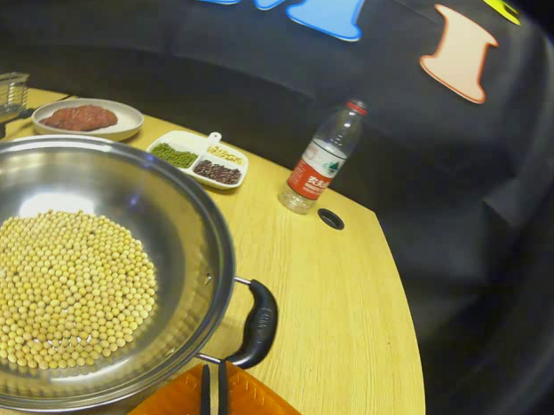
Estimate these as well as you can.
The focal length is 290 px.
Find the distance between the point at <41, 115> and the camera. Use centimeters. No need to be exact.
37cm.
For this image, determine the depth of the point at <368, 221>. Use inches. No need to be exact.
Close to 24in.
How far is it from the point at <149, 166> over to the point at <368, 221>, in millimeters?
Approximately 481mm.
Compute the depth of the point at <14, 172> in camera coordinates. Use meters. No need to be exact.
That's 0.18m.
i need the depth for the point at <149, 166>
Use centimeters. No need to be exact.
About 25cm from the camera.
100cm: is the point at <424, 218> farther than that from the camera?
No
